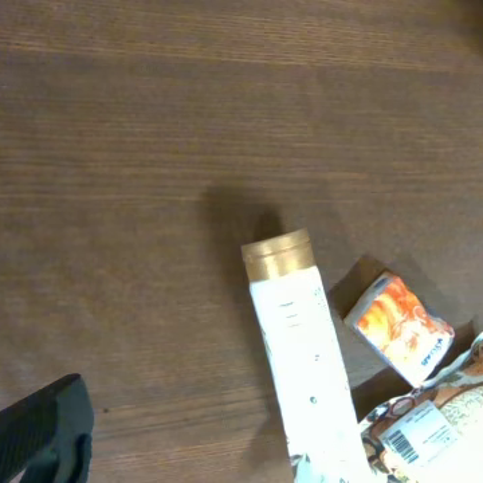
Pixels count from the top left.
Should the jaws be shifted right to match up with the gold cap at (278,255)? no
The gripper needs to line up with the barcode at (397,442); what side-to-side move does that take? No need to be exact. right: 0.07 metres
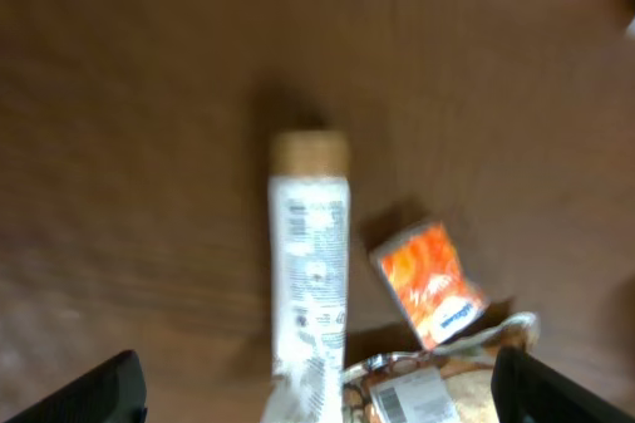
Should the jaws be shifted right to match up with the barcode label at (416,408)? yes
The gripper needs to line up with the small orange packet at (416,261); what side-to-side move does that take? No need to be exact. right: 0.06 metres
